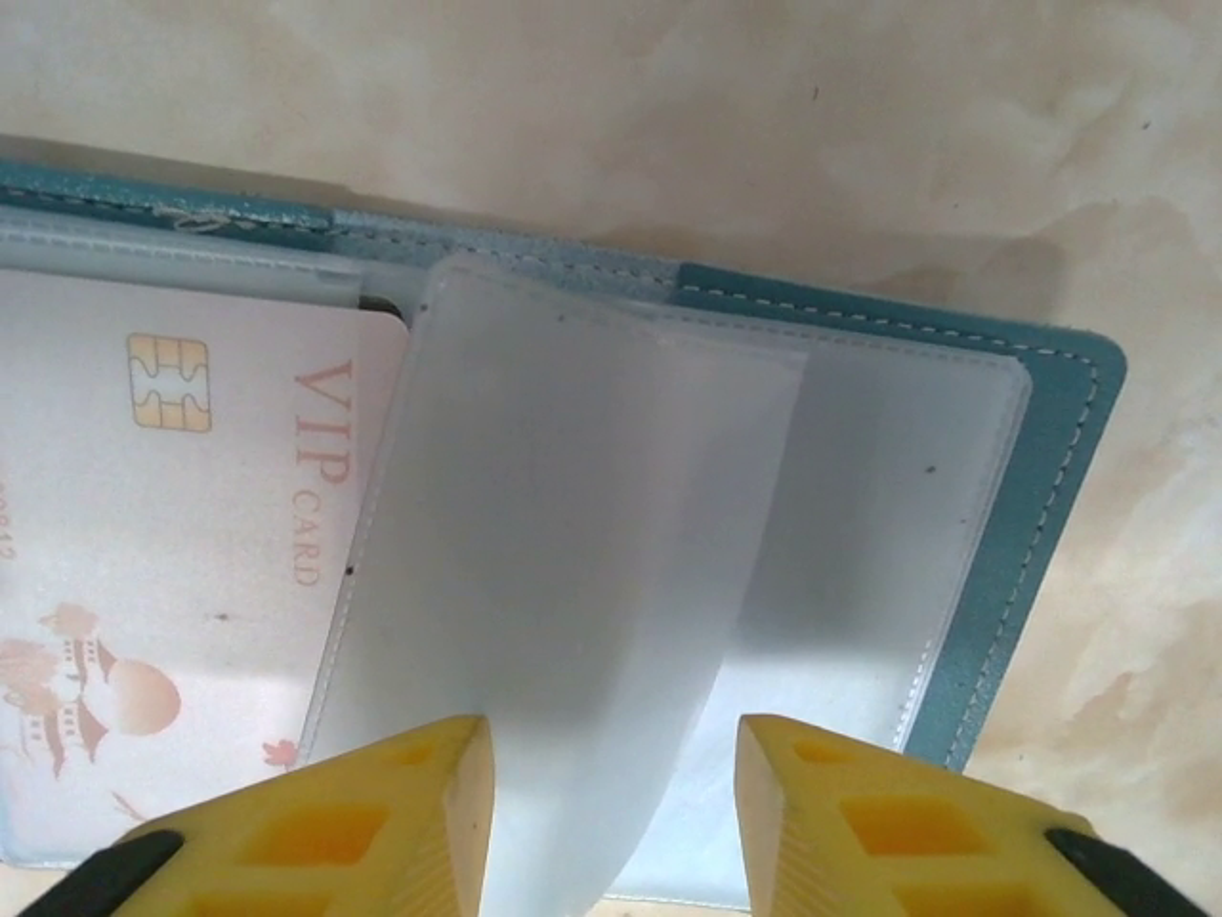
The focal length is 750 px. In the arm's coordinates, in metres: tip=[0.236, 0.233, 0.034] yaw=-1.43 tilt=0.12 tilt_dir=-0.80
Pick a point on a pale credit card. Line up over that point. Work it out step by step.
Pale credit card: pixel (210, 554)
Where the gripper would land: (606, 688)
Gap right in the picture ~ -0.051 m
Gap up in the picture ~ 0.021 m
Picture right, in the arm's axes = (cos(yaw), sin(yaw)) = (cos(-1.43), sin(-1.43)) = (0.140, -0.990)
Picture up, in the arm's axes = (-sin(yaw), cos(yaw)) = (0.990, 0.140)
Move = gap right * picture right + gap up * picture up = -0.051 * (0.140, -0.990) + 0.021 * (0.990, 0.140) = (0.014, 0.053) m
Goal = tip + move = (0.236, 0.233) + (0.014, 0.053) = (0.250, 0.286) m
Length of the move = sqrt(0.014**2 + 0.053**2) = 0.055 m
Already lined up (within 0.02 m)? 0.055 >= 0.02, so no
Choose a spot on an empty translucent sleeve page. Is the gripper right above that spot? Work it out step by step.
Empty translucent sleeve page: pixel (573, 574)
Where the gripper would land: (606, 688)
Gap right in the picture ~ -0.005 m
Gap up in the picture ~ 0.018 m
Picture right, in the arm's axes = (cos(yaw), sin(yaw)) = (cos(-1.43), sin(-1.43)) = (0.140, -0.990)
Picture up, in the arm's axes = (-sin(yaw), cos(yaw)) = (0.990, 0.140)
Move = gap right * picture right + gap up * picture up = -0.005 * (0.140, -0.990) + 0.018 * (0.990, 0.140) = (0.017, 0.007) m
Goal = tip + move = (0.236, 0.233) + (0.017, 0.007) = (0.253, 0.240) m
Length of the move = sqrt(0.017**2 + 0.007**2) = 0.018 m
Lined up (within 0.02 m)? 0.018 < 0.02, so yes
